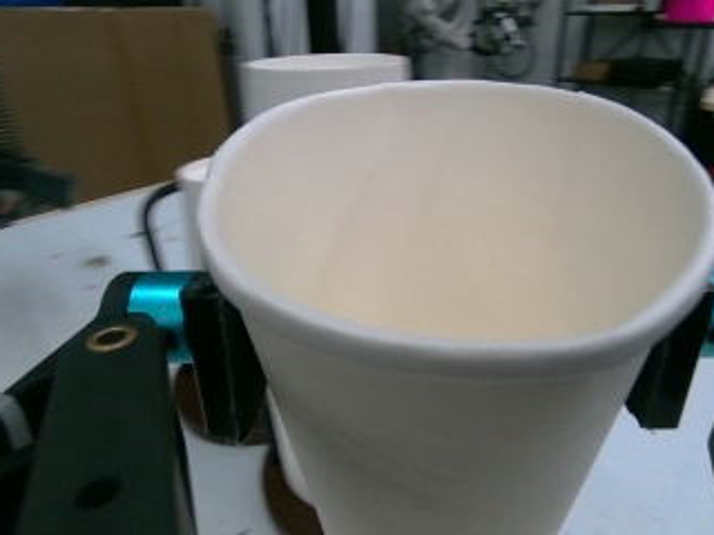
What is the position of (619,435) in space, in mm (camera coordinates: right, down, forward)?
(145, 94, 259)

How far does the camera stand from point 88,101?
1.836 meters

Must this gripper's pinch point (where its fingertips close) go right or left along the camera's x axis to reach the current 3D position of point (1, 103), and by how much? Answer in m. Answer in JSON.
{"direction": "left", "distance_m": 1.199}

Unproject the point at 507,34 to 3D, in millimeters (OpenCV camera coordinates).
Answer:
(952, -1472, 2992)

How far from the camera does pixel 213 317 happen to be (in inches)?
3.23

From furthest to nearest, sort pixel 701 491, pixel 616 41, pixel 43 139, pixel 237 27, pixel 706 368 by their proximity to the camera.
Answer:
pixel 616 41 → pixel 237 27 → pixel 43 139 → pixel 706 368 → pixel 701 491

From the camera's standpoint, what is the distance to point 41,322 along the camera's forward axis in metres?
0.403

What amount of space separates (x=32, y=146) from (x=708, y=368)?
206.2 cm

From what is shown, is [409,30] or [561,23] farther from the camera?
[409,30]

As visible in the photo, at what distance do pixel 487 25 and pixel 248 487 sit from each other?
11.023 ft

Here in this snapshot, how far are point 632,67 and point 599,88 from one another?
201 mm

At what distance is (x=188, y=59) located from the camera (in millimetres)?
2032

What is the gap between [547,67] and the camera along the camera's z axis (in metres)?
2.929

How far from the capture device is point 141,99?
1.957 m

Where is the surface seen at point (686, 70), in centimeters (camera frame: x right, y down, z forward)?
(163.5, -98.2, 229.1)

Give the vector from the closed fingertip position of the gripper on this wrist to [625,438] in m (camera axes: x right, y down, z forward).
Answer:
(0.133, 0.088, 0.146)

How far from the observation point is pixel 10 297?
441 millimetres

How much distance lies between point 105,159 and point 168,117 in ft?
0.994

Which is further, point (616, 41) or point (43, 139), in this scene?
point (616, 41)

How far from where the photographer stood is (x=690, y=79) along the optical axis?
2.270 metres

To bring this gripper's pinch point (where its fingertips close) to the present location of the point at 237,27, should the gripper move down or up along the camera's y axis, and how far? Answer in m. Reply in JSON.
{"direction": "up", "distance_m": 1.033}

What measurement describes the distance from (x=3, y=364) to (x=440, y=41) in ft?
10.962

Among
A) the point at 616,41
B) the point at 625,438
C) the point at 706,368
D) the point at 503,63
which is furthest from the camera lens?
the point at 503,63

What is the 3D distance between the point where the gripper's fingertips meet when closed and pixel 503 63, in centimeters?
340.2

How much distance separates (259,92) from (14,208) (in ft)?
1.019

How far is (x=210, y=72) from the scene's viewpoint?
2111 millimetres

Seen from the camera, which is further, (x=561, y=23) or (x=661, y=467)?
(x=561, y=23)
